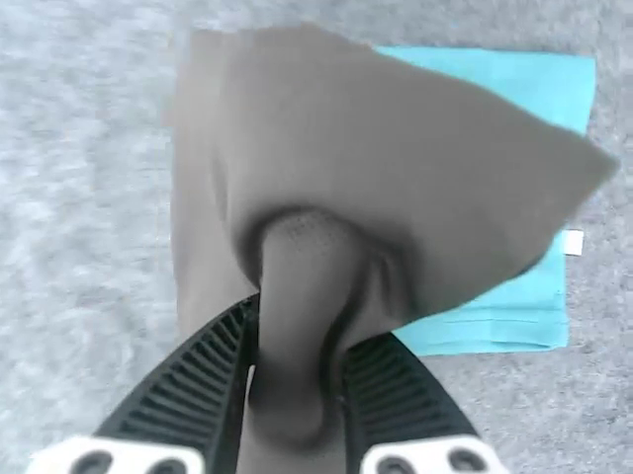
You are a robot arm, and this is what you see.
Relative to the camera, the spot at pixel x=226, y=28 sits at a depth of 0.248m.
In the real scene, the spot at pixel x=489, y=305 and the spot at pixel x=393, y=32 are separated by 0.165m, point to point.
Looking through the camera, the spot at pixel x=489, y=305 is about 0.252m away.
